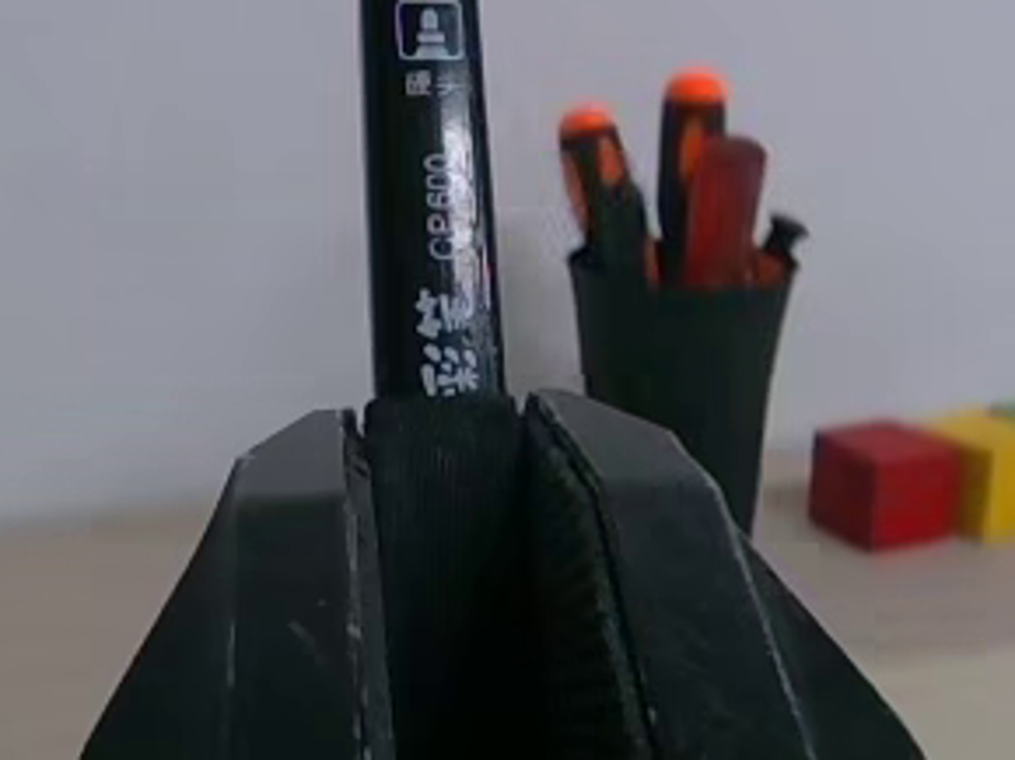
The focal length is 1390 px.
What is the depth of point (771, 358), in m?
0.51
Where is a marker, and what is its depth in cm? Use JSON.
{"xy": [691, 92], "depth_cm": 50.1}
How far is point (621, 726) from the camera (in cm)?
6.4
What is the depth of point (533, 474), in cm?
9.0
